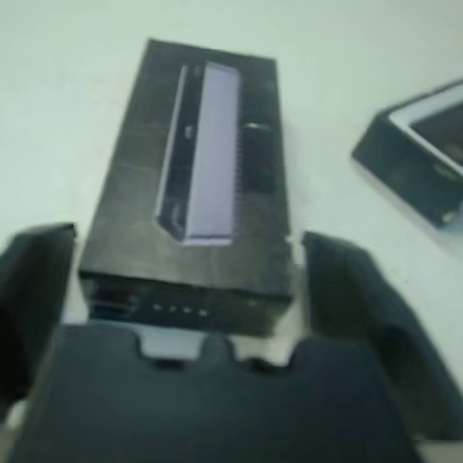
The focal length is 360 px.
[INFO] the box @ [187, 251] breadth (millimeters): 50
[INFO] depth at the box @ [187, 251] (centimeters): 8.9
